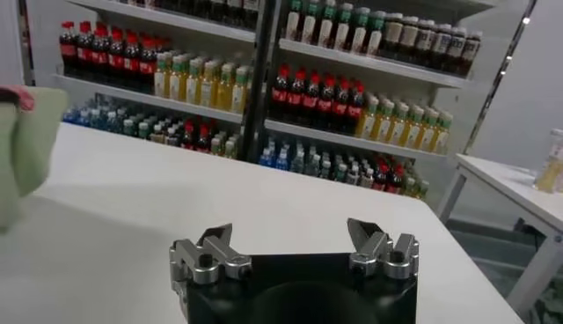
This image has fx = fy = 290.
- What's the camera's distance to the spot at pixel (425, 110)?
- about 137.8 cm
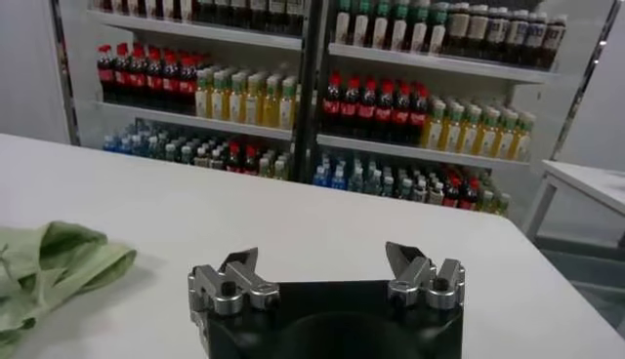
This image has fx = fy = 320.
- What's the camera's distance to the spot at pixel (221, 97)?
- about 136.2 cm
